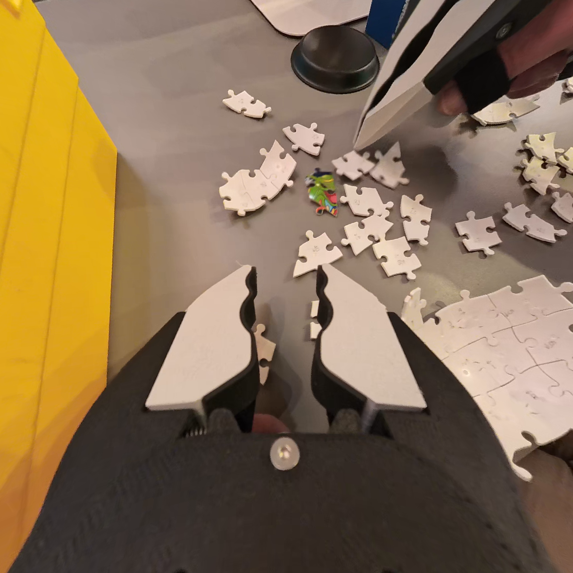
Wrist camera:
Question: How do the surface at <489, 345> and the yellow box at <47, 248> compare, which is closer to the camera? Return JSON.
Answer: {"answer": "yellow box at <47, 248>"}

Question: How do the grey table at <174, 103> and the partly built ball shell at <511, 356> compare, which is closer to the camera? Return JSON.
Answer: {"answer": "partly built ball shell"}

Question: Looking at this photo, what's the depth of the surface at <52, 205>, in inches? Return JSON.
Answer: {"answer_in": 4.7}

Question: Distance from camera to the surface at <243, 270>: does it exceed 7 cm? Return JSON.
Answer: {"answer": true}

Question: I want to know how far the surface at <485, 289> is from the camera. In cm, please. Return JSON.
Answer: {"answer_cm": 17.5}

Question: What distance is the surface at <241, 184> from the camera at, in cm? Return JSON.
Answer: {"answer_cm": 19.4}

